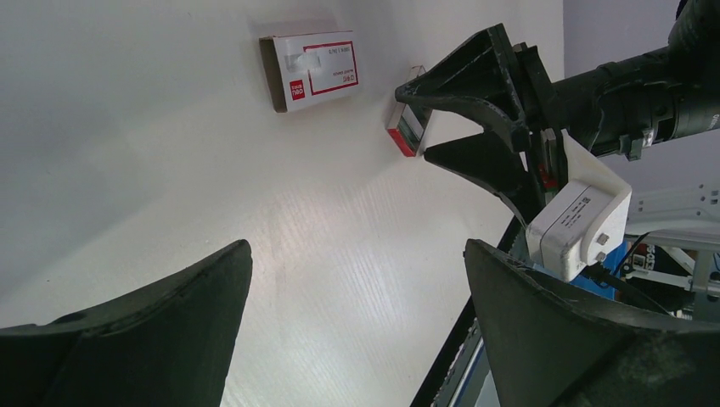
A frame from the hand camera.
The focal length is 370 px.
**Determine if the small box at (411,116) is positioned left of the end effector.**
no

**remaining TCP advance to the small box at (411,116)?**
17 cm

